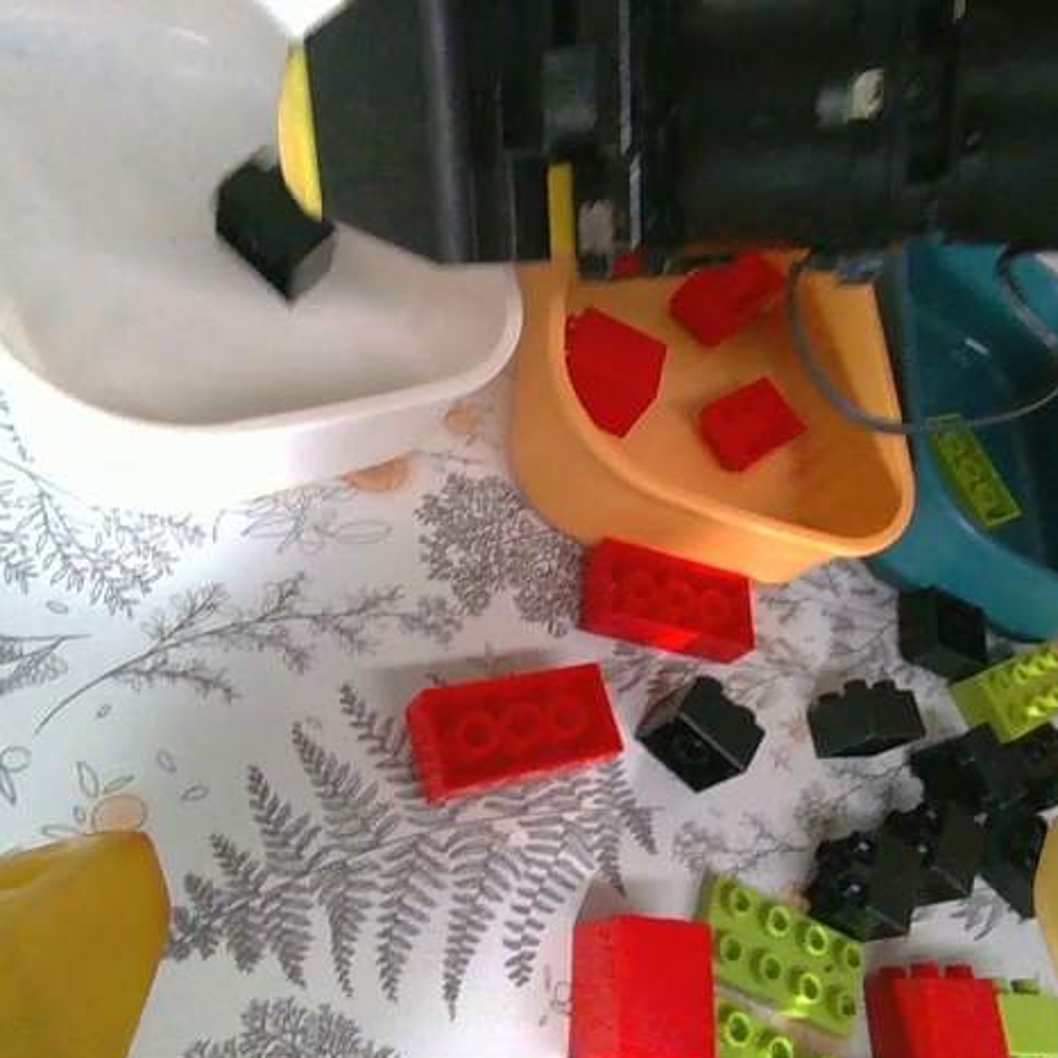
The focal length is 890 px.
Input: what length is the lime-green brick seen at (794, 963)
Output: around 63 millimeters
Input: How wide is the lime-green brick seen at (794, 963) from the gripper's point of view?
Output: around 33 millimeters
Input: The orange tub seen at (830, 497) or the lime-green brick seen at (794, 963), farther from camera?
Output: the orange tub
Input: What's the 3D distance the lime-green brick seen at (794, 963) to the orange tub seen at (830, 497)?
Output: around 191 millimeters
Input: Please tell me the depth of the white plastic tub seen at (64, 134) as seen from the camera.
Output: around 324 millimeters
